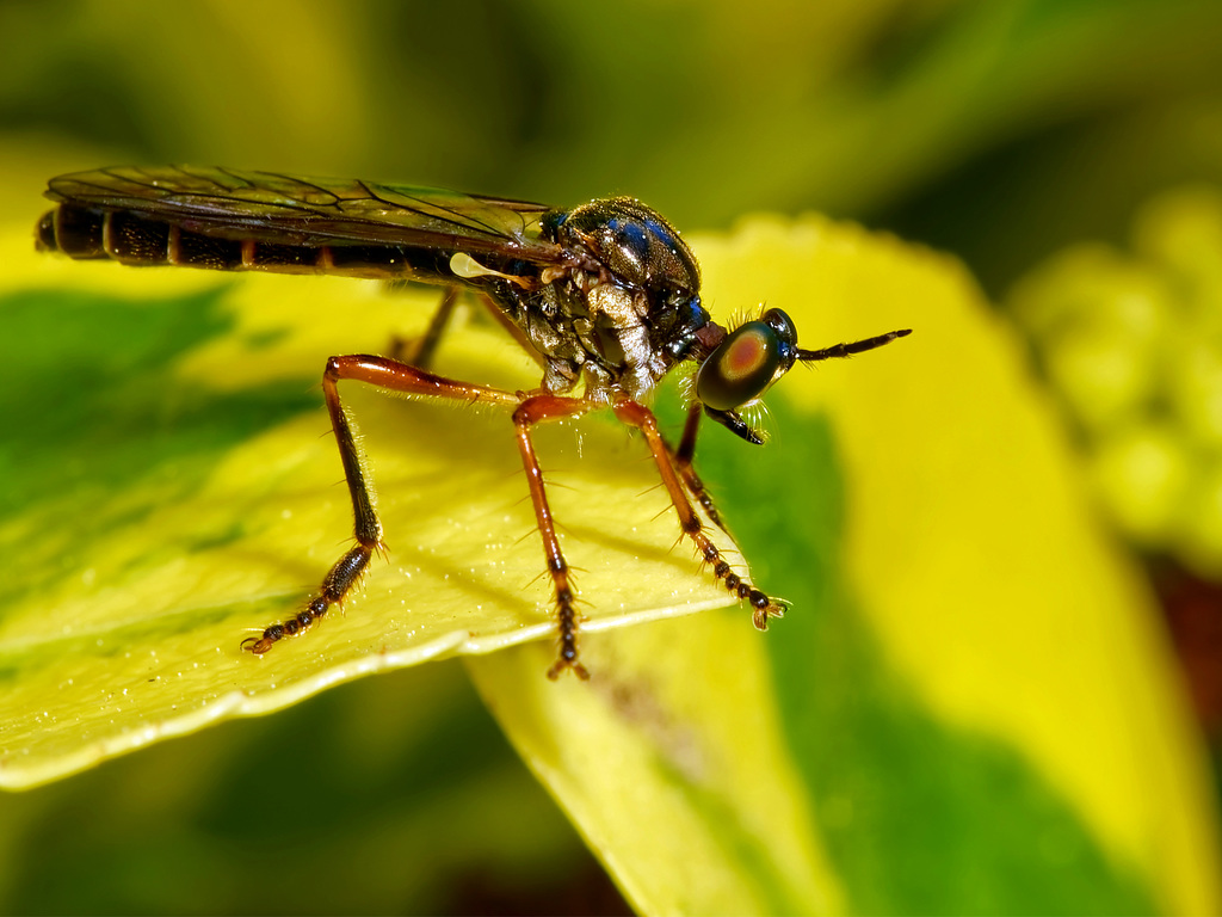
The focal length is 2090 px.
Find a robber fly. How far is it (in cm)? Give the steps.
Position in the image: (519, 270)
Opposite edges: (49, 185), (758, 436)
Size in the image = √((758 - 49)² + (436 - 185)²) = 752 px
True size ≈ 1.2 cm
Depth = focal length · true size / size in the image = 2090 · 1.2 / 752 = 3.3 cm
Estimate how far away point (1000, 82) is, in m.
0.037
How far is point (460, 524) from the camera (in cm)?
2.9
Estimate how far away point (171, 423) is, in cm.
3.0
